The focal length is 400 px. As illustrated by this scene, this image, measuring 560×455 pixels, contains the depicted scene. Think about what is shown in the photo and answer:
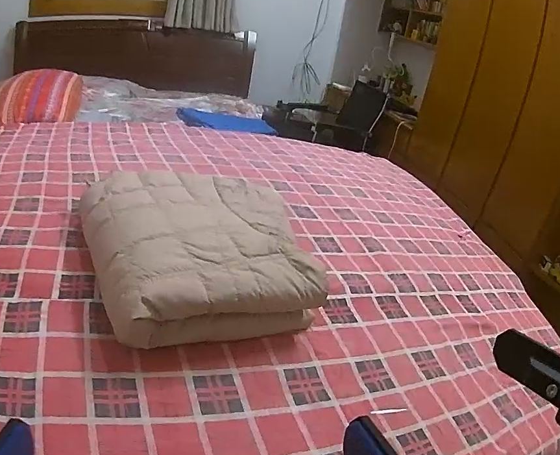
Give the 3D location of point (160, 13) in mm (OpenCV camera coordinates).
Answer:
(-823, -1757, 2802)

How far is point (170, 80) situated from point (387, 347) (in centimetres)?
298.9

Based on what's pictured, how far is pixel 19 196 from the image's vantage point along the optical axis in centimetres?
54.6

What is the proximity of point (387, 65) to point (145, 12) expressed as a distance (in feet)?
6.697

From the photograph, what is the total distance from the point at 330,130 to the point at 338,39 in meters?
1.130

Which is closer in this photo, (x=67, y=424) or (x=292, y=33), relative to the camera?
(x=67, y=424)

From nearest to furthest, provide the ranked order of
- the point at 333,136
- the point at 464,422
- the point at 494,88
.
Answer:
the point at 464,422
the point at 494,88
the point at 333,136

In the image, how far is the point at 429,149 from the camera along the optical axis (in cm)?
218.8

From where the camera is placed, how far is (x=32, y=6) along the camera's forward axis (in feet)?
8.042

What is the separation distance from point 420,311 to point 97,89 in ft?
8.774

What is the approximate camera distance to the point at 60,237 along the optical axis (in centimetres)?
47.1

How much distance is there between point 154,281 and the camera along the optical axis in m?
0.344

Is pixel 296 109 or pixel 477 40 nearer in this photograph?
pixel 477 40

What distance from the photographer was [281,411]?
32.5cm

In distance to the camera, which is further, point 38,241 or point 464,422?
point 38,241

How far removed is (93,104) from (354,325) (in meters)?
2.229

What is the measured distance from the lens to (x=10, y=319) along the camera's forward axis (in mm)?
326

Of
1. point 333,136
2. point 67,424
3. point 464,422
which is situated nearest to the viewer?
point 67,424

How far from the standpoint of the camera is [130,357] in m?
0.331

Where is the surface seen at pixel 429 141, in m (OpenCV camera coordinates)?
(0.876, -0.518, 2.190)

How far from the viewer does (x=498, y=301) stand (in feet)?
2.062

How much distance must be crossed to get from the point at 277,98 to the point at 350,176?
254.0 cm

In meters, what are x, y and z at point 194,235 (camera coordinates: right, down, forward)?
(-0.091, 0.009, 0.423)
